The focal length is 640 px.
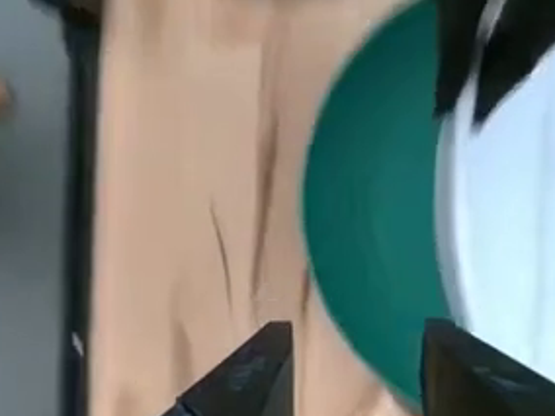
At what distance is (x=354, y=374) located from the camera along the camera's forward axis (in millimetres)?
372

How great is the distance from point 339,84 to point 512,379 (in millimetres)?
287

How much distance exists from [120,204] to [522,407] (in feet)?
1.132

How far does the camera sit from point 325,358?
37.6 cm

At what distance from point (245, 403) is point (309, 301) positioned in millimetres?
309

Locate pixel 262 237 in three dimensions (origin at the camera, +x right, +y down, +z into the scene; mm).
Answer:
(-8, 18, 380)

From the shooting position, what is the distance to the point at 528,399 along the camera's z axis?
0.234 ft

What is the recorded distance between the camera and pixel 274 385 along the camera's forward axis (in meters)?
0.077

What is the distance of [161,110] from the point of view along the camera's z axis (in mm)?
387

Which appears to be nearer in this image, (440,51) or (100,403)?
(440,51)

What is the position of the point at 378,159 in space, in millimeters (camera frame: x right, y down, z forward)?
(58, -28, 363)

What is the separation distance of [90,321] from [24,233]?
0.832m

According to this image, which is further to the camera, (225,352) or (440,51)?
(225,352)

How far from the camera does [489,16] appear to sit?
0.629 ft

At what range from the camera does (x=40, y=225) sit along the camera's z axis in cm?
115.3

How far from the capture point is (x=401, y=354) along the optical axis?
0.348 meters

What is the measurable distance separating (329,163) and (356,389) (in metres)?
0.135

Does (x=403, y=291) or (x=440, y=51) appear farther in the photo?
(x=403, y=291)

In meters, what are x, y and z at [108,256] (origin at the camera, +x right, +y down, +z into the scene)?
(-0.104, 0.030, 0.392)

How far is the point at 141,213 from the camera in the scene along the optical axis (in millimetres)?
389

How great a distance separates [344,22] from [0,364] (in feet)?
3.383
